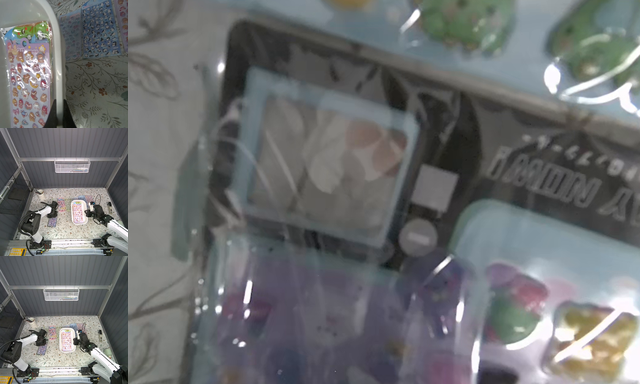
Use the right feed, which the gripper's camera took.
Estimate how far from the lens the spot at pixel (384,1) is. Give it in inches. Answer in a sentence.

The z-distance from the camera to the spot at pixel (384,1) is 2.7 inches.

How far is the spot at pixel (247,179) from where the picture was taken (inches)? Answer in a sentence.

The photo places the spot at pixel (247,179) at a depth of 2.9 inches.

Tell me the distance from the viewpoint to the spot at pixel (325,100). Give it in inches. Answer in a sentence.

In camera coordinates, the spot at pixel (325,100) has a depth of 2.8 inches.

I want to know how far the spot at pixel (247,179) is from the spot at pixel (168,248). Give it in inches. Answer in a sentence.

The spot at pixel (247,179) and the spot at pixel (168,248) are 0.9 inches apart.

Give me the range from the camera to the spot at pixel (343,93). Give it in inches. Answer in a sentence.

The distance from the camera to the spot at pixel (343,93) is 2.8 inches.

What distance is the spot at pixel (459,51) from the camera at (inches)? Answer in a sentence.

In this image, the depth of the spot at pixel (459,51) is roughly 2.8 inches.

How far away from the viewer does the spot at pixel (601,138) sit (inches)? Answer in a sentence.

The camera's distance to the spot at pixel (601,138) comes out to 2.9 inches.

Find the real distance, not the image one, between the spot at pixel (601,138) and the spot at pixel (343,93). Give it in inches. Answer in a sentence.

Between the spot at pixel (601,138) and the spot at pixel (343,93), the distance is 1.7 inches.

